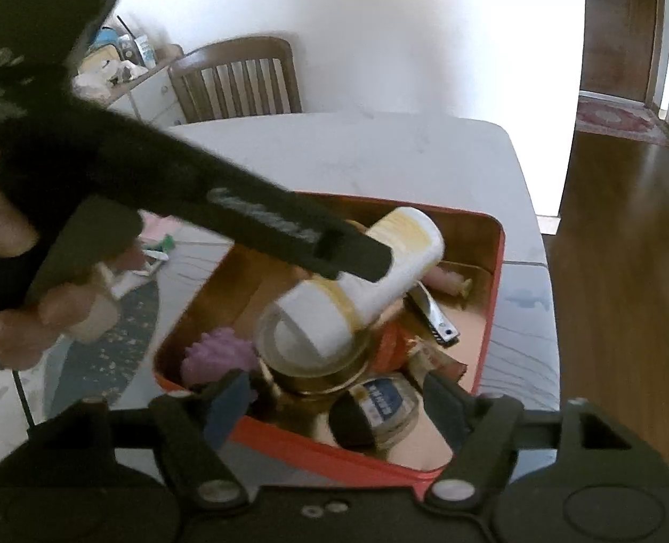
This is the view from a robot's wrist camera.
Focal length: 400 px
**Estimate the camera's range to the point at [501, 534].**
Roughly 41 millimeters.

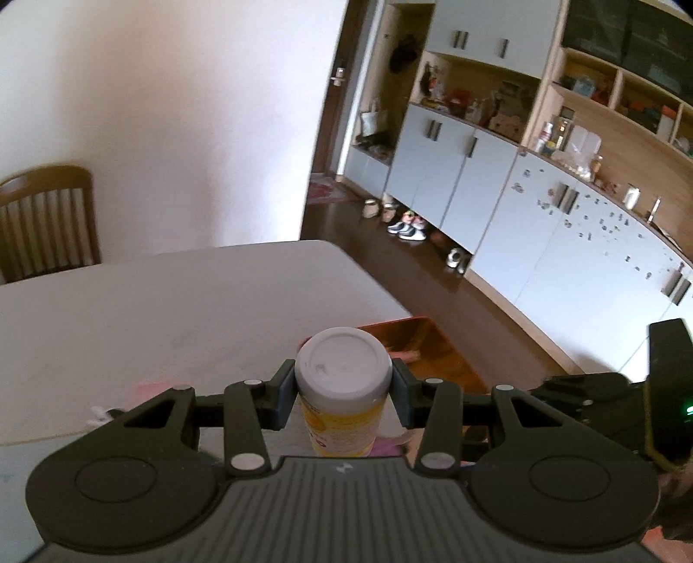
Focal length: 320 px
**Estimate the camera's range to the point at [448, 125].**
Roughly 1946 millimeters.

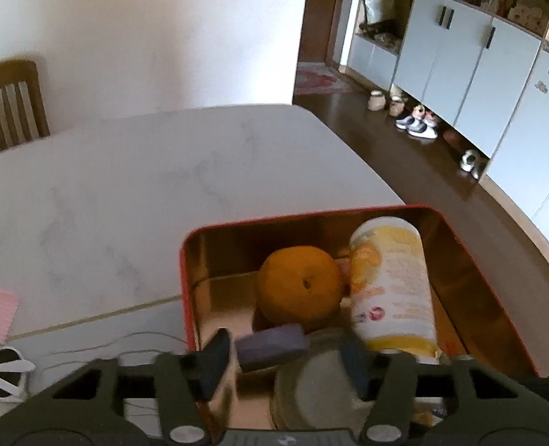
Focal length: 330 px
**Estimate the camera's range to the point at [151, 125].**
Roughly 374 millimeters.

